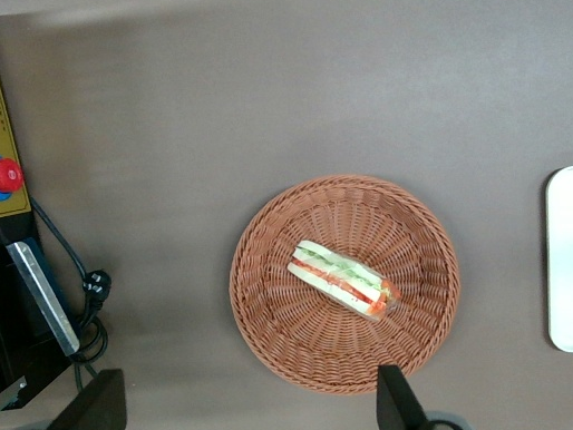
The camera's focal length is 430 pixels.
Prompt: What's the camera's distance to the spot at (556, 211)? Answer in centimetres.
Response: 56.7 cm

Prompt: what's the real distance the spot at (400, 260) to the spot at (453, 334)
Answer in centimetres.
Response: 14.2 cm

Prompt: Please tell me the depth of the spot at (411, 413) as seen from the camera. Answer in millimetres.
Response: 113 mm

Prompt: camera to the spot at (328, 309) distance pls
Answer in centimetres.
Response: 59.6 cm

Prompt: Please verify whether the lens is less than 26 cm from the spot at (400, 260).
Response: nope

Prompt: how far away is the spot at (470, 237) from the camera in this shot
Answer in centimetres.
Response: 58.4 cm

